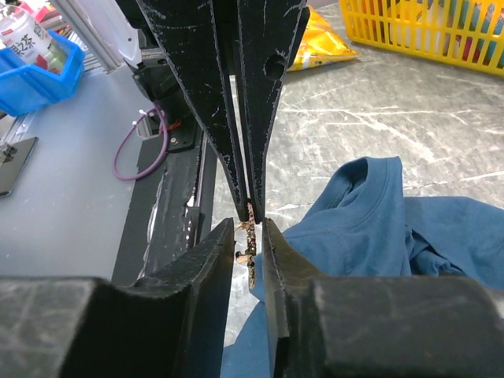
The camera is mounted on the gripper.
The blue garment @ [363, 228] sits 17 centimetres from the gripper's fingertips.
